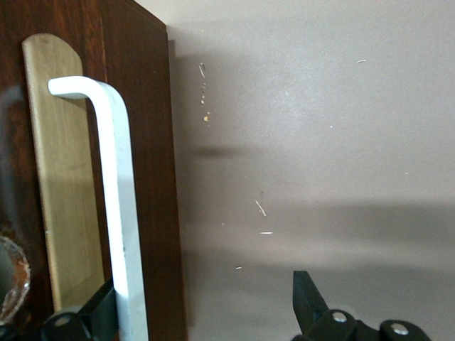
How far is the fingertip position from the handle at column 104, row 97?
[a] 114 mm [b] 602 mm [c] 199 mm [d] 346 mm

a

